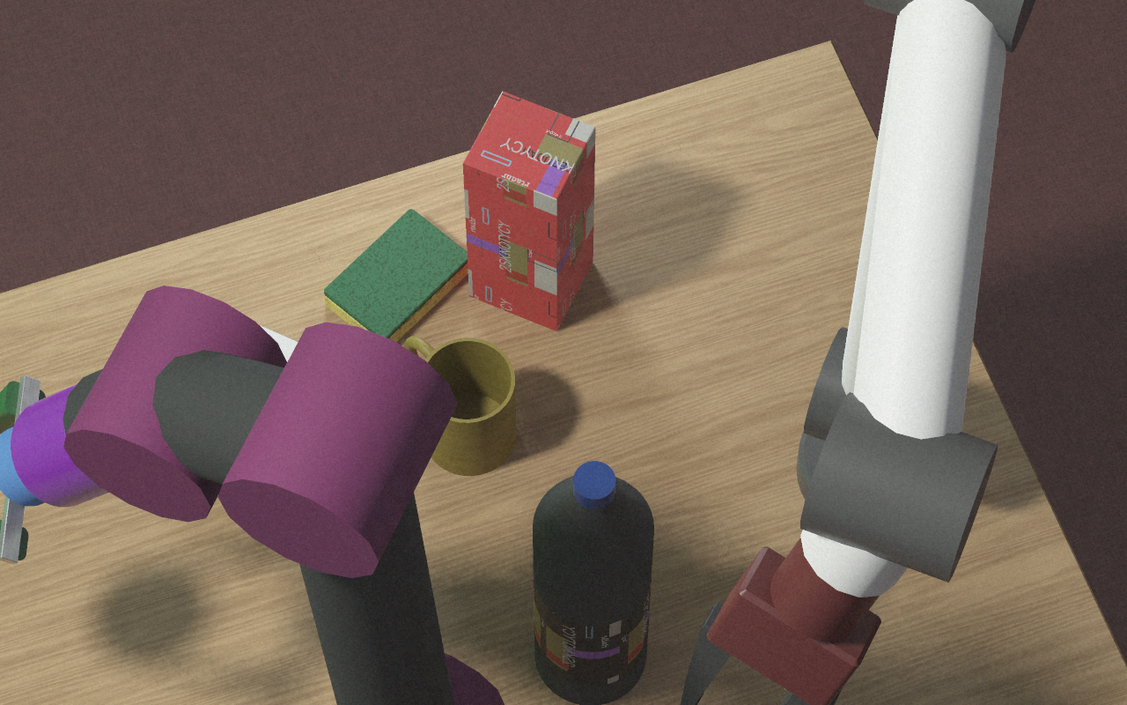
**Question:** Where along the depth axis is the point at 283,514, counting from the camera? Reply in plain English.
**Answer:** 1.93 m from the camera.

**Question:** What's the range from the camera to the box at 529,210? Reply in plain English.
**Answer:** That's 2.58 m.

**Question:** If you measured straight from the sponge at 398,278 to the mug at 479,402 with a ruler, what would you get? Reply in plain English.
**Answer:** Around 0.13 m, point to point.

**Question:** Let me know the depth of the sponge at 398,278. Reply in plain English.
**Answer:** Around 2.73 m.

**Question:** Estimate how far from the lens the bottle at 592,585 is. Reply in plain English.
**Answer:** Close to 2.38 m.

